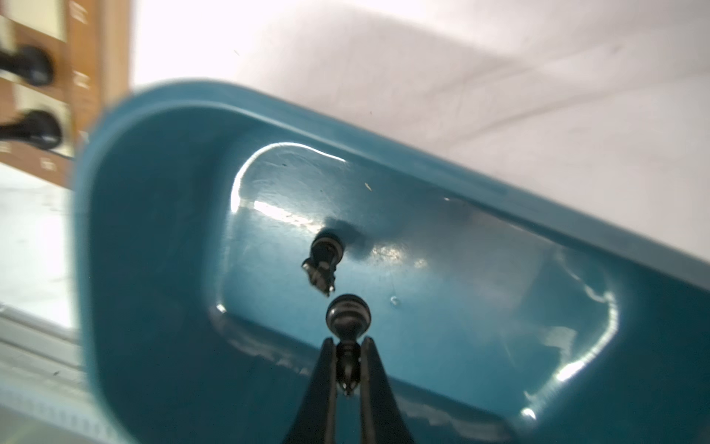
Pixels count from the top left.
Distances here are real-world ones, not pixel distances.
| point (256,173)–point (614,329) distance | 8 inches |
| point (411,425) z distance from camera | 6 inches |
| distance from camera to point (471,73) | 4 inches |
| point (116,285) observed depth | 4 inches |
